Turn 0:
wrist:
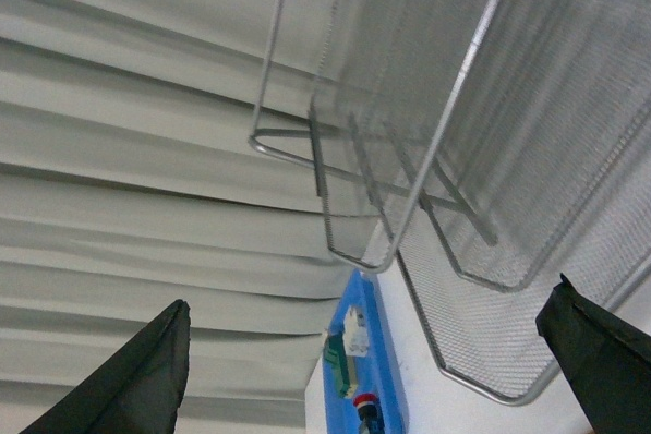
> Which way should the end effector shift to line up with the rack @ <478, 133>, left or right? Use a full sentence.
In the photo, the rack @ <478, 133> is found to the right of the gripper.
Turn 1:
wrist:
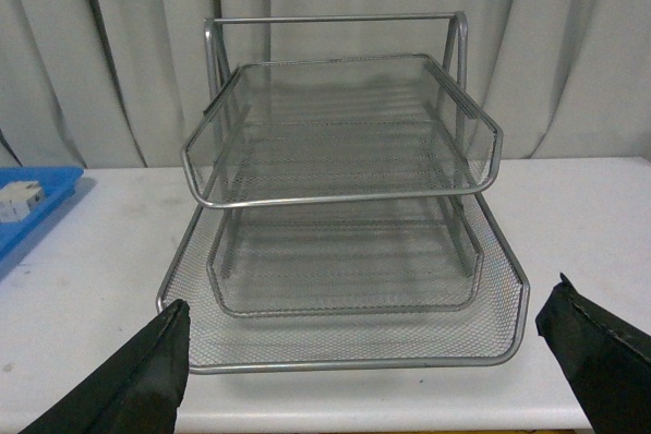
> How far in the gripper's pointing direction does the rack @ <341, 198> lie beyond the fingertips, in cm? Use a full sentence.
The approach-axis offset between the TCP and the rack @ <341, 198> is 21.7 cm.
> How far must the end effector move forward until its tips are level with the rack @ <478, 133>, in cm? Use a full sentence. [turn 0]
Moving straight along its axis, the tool tip reaches the level of the rack @ <478, 133> after 38.8 cm.
